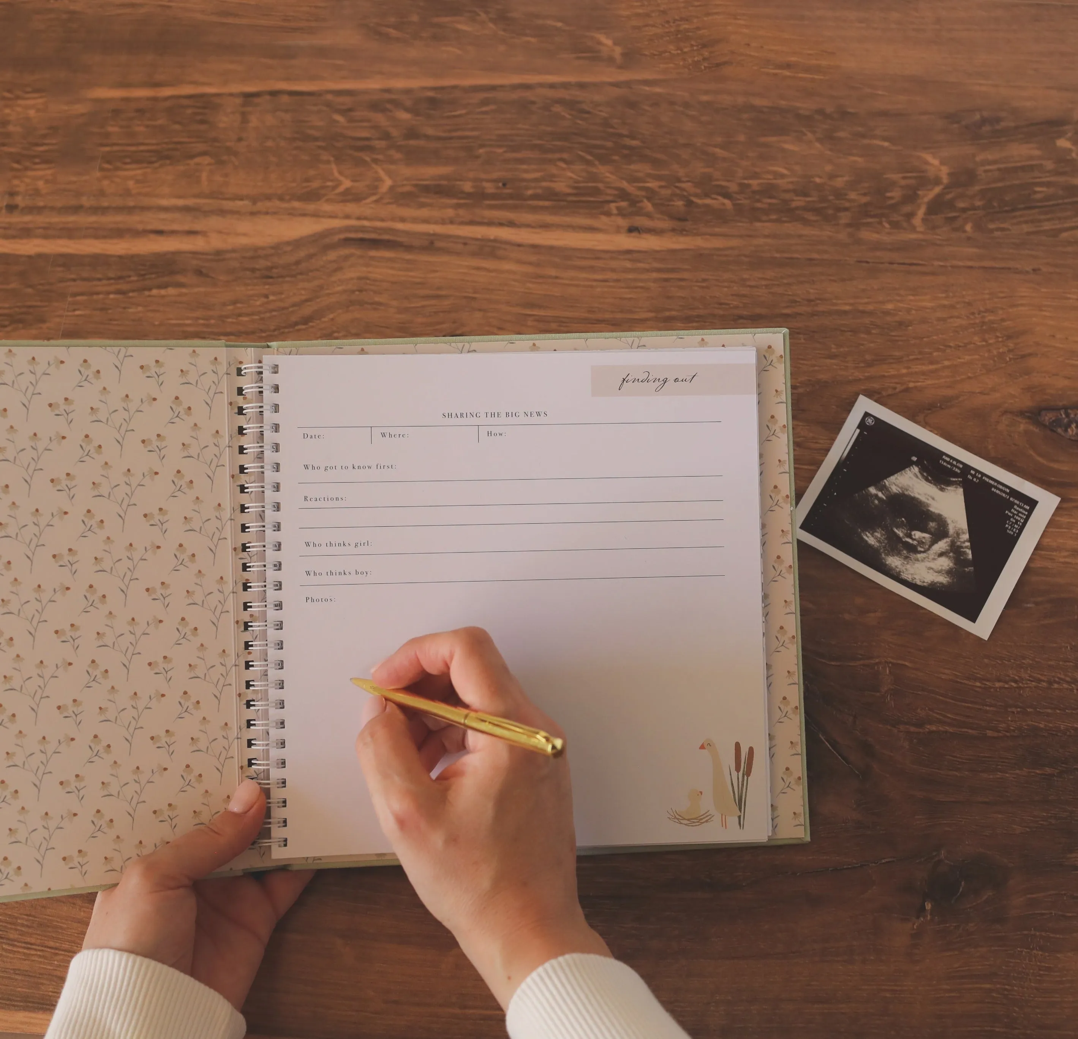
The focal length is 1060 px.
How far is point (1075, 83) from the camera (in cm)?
56.1
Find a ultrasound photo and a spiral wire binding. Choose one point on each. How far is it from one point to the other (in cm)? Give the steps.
Ultrasound photo: pixel (917, 515), depth ≈ 54.0 cm
Spiral wire binding: pixel (259, 603), depth ≈ 51.8 cm
Difference across the image ≈ 33.1 cm
Depth difference = 54.0 - 51.8 = 2.2 cm
Total distance = sqrt(difference across the image^2 + depth difference^2) = sqrt(33.1^2 + 2.2^2) = 33.2 cm
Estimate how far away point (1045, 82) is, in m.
0.561
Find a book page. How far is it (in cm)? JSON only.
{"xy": [529, 564], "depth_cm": 51.8}
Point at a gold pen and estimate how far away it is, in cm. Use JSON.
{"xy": [472, 720], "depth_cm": 44.9}
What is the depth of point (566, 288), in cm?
54.7
